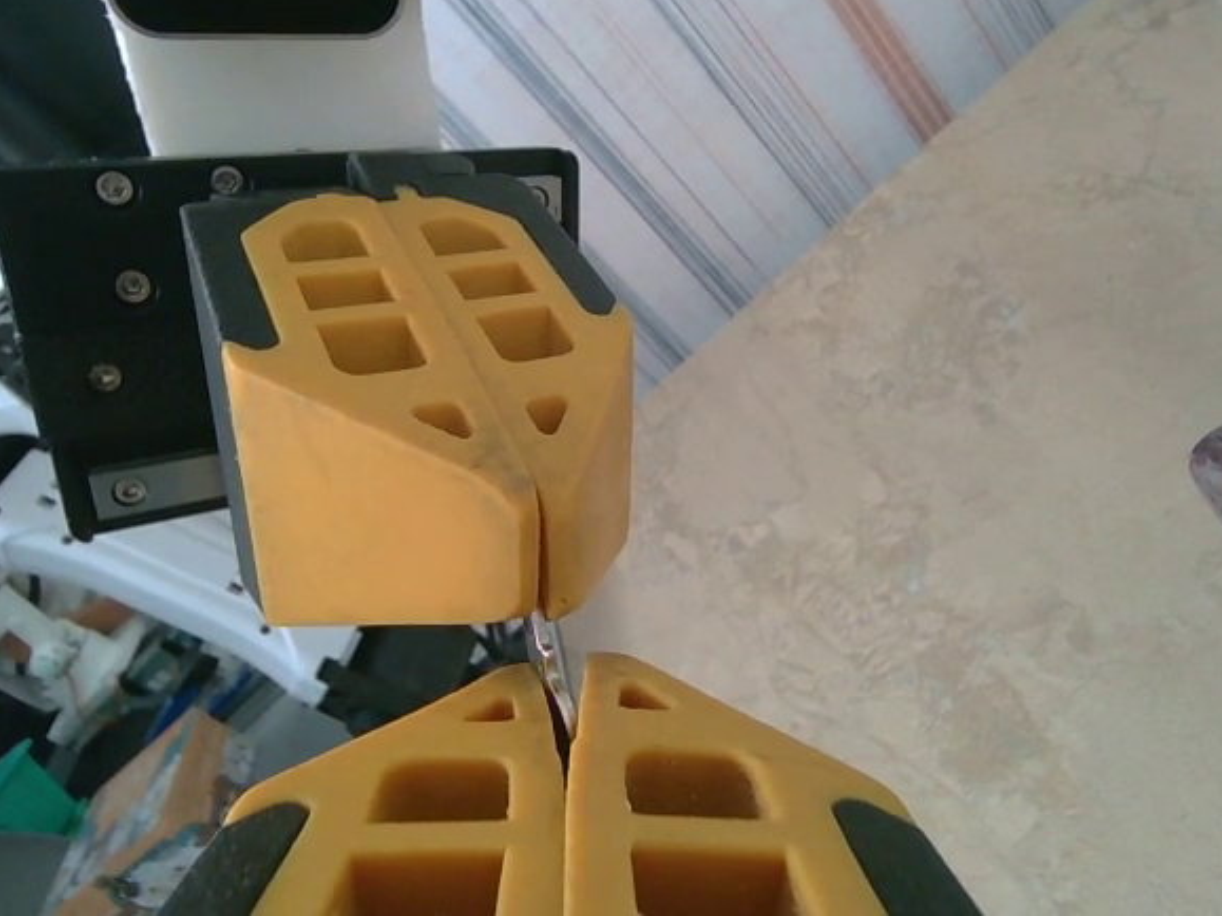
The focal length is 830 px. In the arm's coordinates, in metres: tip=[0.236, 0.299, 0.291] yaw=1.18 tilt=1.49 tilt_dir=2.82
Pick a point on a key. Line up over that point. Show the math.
Key: at (551, 659)
Where the gripper would land: (582, 720)
Offset right in the image ≈ 0.004 m
Offset up in the image ≈ 0.002 m
Image right, in the arm's axes = (cos(yaw), sin(yaw)) = (cos(1.18), sin(1.18)) = (0.381, 0.925)
Image up, in the arm's axes = (-sin(yaw), cos(yaw)) = (-0.925, 0.381)
Move = offset right × image right + offset up × image up = 0.004 × (0.381, 0.925) + 0.002 × (-0.925, 0.381) = (0.000, 0.004) m
Goal = tip + move = (0.236, 0.299) + (0.000, 0.004) = (0.236, 0.303) m
Length of the move = √(0.000² + 0.004²) = 0.004 m
Lined up to begin with (within 0.02 m)? 0.004 < 0.02, so yes
